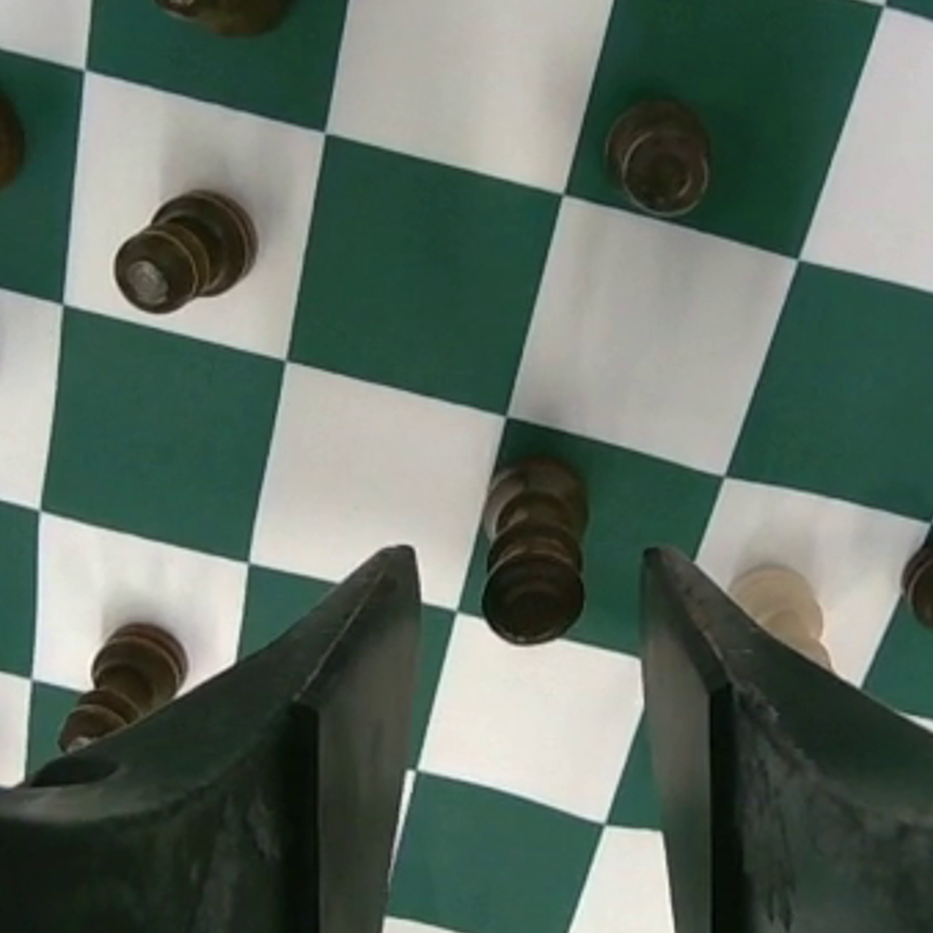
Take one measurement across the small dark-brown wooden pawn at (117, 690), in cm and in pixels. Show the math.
Physical span ≈ 2.8 cm
Edges: (62, 746), (171, 637)
Span in pixels = sqrt((171 - 62)^2 + (746 - 637)^2) = 154 px
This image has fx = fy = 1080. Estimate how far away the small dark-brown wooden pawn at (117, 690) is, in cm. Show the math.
Distance from the camera = focal length * physical span / span in pixels = 1080 * 2.8 / 154 = 19.6 cm
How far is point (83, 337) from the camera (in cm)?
17.6
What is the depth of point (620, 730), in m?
0.198
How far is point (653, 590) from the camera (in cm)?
13.4
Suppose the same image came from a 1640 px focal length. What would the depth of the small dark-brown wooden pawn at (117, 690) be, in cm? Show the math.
Distance from the camera = focal length * physical span / span in pixels = 1640 * 2.8 / 154 = 29.8 cm
